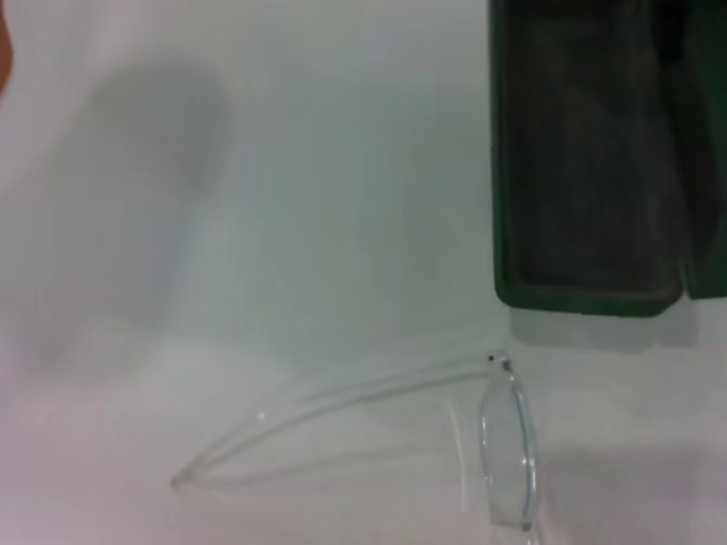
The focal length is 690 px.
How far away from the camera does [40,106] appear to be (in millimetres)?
367

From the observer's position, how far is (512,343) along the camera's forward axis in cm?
34.5

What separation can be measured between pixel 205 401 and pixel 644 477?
0.21 meters

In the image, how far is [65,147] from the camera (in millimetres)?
358

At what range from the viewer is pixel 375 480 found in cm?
31.4

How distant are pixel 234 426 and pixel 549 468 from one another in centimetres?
14.8

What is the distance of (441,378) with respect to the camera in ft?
1.10

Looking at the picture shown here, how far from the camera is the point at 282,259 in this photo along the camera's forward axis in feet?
1.14

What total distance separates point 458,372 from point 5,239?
229 millimetres

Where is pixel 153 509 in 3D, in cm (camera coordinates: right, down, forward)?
(-9.4, 10.1, 29.9)

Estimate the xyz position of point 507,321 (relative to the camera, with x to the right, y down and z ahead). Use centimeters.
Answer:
(6.9, 2.4, 34.9)

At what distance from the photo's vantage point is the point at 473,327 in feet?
1.13

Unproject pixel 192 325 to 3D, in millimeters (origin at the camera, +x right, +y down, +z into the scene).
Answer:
(-85, 24, 330)

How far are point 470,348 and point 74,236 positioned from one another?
0.20m

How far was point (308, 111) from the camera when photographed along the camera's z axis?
1.253 ft

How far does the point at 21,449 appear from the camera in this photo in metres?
0.30

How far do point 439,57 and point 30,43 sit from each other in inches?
8.99

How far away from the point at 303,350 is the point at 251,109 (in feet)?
0.46
